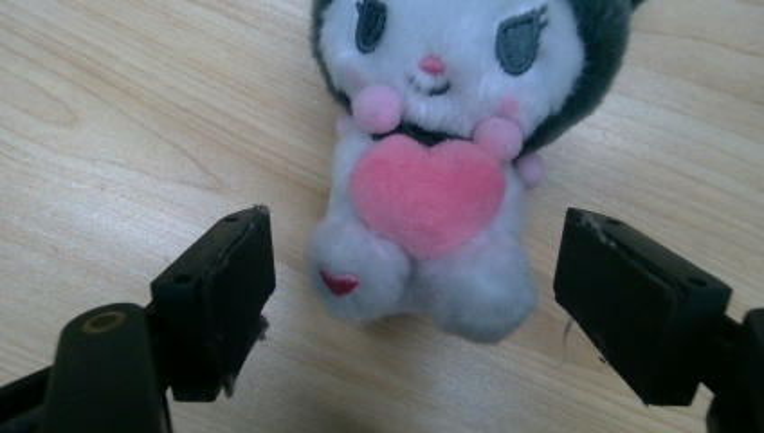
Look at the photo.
> I need the width of the pink heart at (426,190).
0.027 m
